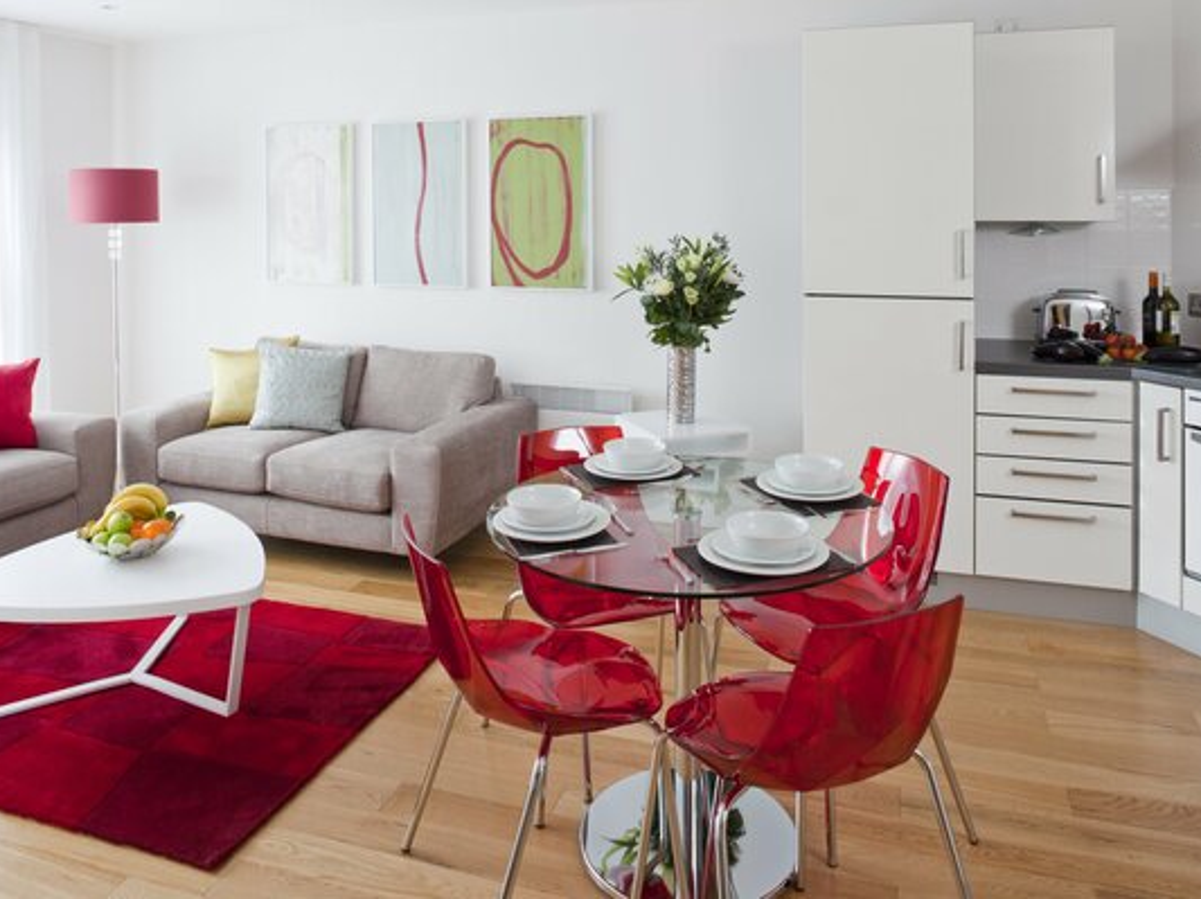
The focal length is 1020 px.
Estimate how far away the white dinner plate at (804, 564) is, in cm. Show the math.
Edge pixels: (697, 551), (828, 560)
Physical size: about 25.5 cm
Apparent size = sqrt((828 - 697)^2 + (560 - 551)^2) = 131 px
Distance = focal length * physical size / apparent size = 1020 * 25.5 / 131 = 198.5 cm
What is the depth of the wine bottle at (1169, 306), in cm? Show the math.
Edge pixels: (1168, 278), (1168, 346)
Physical size: about 27.0 cm
Apparent size = 346 - 278 = 68 px
Distance = focal length * physical size / apparent size = 1020 * 27.0 / 68 = 405.0 cm
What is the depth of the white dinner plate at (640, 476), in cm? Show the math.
Edge pixels: (583, 466), (683, 470)
Physical size: about 26.6 cm
Apparent size = sqrt((683 - 583)^2 + (470 - 466)^2) = 100 px
Distance = focal length * physical size / apparent size = 1020 * 26.6 / 100 = 271.3 cm
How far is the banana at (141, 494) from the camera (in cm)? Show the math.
Edge pixels: (112, 497), (169, 503)
Physical size: about 18.3 cm
Apparent size = sqrt((169 - 112)^2 + (503 - 497)^2) = 57 px
Distance = focal length * physical size / apparent size = 1020 * 18.3 / 57 = 327.5 cm
